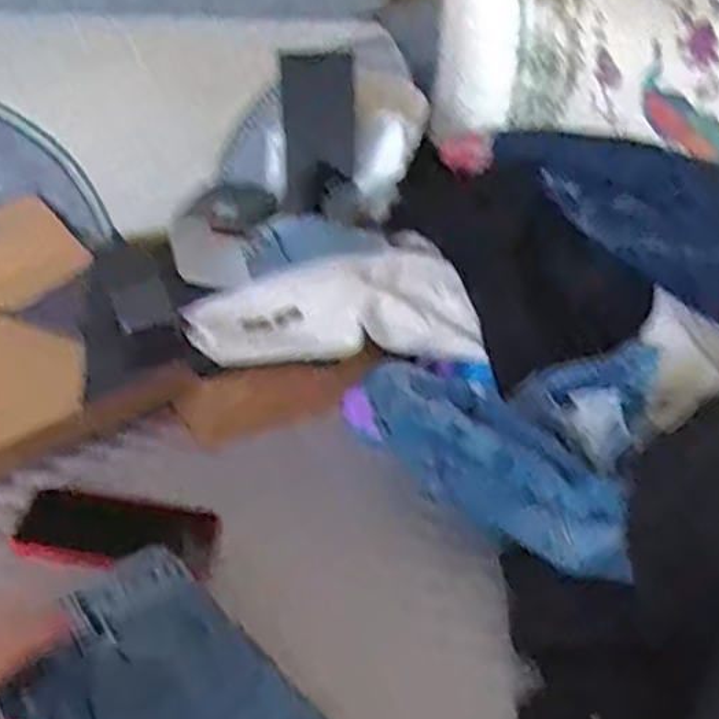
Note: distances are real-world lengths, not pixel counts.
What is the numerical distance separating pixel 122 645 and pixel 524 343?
58.6cm

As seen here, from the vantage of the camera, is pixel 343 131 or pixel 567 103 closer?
pixel 343 131

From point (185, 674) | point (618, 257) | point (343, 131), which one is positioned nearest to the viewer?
point (185, 674)

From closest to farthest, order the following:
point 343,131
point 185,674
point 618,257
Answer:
point 185,674
point 618,257
point 343,131

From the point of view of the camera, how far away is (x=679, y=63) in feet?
5.384

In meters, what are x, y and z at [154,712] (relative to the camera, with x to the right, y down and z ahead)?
(-0.135, 0.232, 0.569)

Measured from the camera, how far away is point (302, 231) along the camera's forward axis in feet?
3.223

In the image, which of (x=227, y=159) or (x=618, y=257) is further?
(x=227, y=159)

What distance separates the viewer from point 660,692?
0.519 metres

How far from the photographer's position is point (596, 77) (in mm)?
1526

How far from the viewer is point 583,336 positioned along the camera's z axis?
989mm

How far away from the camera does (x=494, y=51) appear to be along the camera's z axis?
145.1cm

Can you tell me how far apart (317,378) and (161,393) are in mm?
153

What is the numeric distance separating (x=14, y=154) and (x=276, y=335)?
0.530 metres

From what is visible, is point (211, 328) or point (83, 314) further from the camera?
point (83, 314)

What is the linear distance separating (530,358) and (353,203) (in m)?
0.287

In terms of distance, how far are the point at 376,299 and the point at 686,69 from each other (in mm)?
1158

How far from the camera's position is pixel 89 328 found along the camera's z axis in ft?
3.271

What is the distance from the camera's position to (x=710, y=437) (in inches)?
23.59

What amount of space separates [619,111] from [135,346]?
105.0cm

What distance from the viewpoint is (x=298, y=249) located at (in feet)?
3.251

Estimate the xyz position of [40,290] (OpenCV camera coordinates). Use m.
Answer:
(-0.379, -0.083, 0.994)

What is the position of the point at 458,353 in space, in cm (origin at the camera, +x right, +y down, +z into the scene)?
(10.2, -0.7, 87.6)
